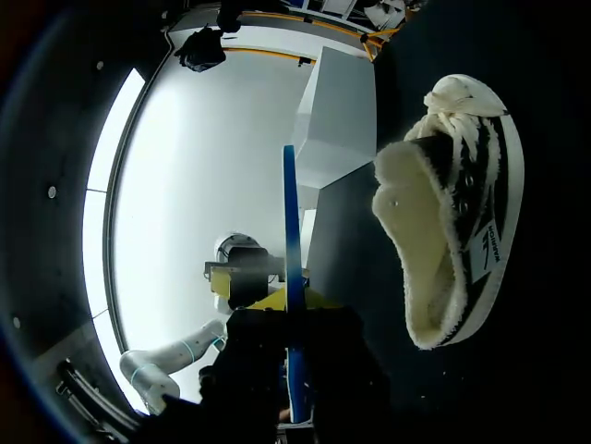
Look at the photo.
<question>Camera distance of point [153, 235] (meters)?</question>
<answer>1.352 m</answer>
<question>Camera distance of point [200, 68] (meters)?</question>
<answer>0.975 m</answer>
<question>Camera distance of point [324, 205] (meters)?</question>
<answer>0.632 m</answer>
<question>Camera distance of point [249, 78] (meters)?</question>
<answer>1.415 m</answer>
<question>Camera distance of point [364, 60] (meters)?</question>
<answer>0.350 m</answer>
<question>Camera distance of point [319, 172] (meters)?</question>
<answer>0.502 m</answer>
